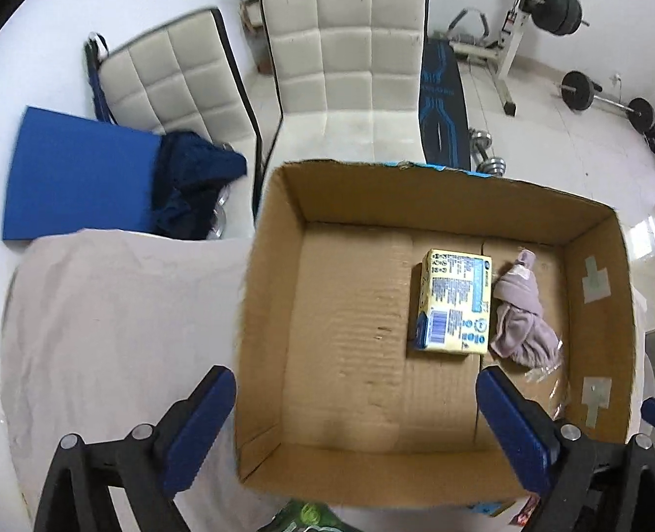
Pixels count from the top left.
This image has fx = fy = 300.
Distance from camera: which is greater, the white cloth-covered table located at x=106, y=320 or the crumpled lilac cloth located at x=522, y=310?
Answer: white cloth-covered table
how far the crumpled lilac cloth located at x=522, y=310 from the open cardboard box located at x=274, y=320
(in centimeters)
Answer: 22.1
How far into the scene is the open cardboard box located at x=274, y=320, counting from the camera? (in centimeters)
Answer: 24.8
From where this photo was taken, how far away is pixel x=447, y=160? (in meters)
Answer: 1.027
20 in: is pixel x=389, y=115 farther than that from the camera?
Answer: yes
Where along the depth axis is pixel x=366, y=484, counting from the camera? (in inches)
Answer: 6.9
